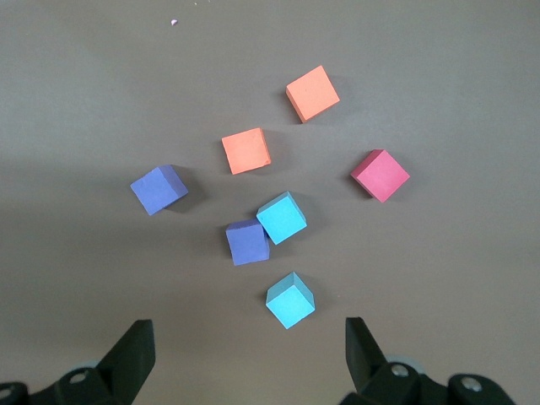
Question: how much do i slide the jaws over and up or down so they're lined up on the purple block @ (160, 187)
Reply in plain English.
Answer: 16.3 centimeters left and 4.4 centimeters up.

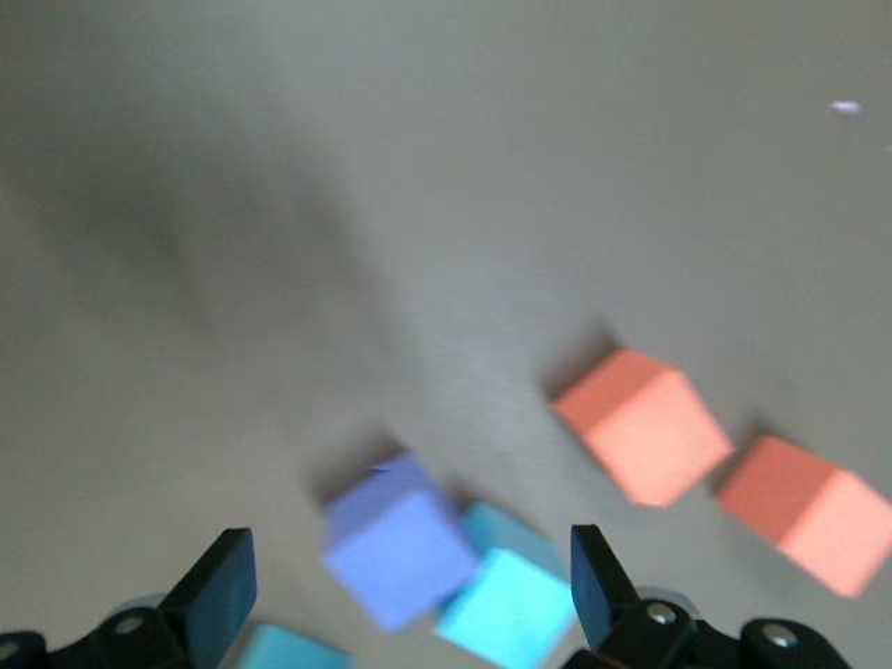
Question: how much do i slide the jaws over and up or down so they're lined up on the light blue block @ (512, 616)
Reply in plain English.
Answer: 4.7 centimeters right and 10.9 centimeters down.

